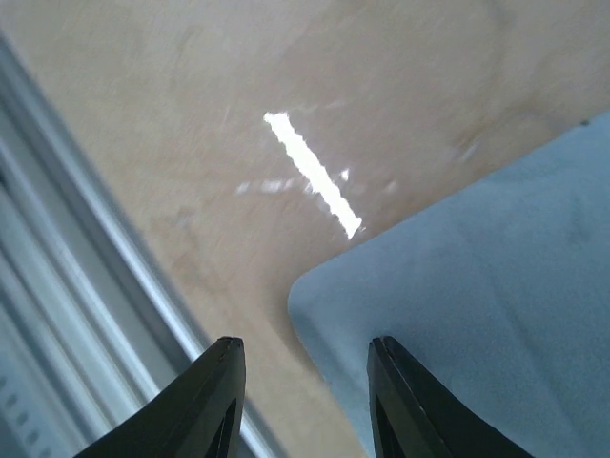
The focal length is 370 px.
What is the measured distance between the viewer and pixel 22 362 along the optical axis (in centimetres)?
18.1

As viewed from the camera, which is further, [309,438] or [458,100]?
[309,438]

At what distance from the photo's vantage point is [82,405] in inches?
6.65

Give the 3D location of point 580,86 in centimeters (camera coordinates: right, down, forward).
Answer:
(4.9, -2.5, 6.6)

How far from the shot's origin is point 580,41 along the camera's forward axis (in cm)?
6.5

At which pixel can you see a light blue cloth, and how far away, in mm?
[477,286], 81 mm

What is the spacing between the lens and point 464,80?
0.074 meters

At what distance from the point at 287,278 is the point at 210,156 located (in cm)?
4.0

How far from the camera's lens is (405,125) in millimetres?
80

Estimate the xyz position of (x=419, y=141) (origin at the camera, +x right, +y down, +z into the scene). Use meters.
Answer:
(0.025, -0.018, 0.080)

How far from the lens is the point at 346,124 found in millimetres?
86

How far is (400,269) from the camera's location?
8.8 centimetres

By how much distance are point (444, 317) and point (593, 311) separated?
28 mm

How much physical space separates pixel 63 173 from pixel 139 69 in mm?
56

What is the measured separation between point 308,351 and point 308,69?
0.075 metres

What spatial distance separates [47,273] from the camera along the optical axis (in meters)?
0.157

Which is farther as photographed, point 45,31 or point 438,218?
point 45,31

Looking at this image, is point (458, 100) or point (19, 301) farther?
point (19, 301)
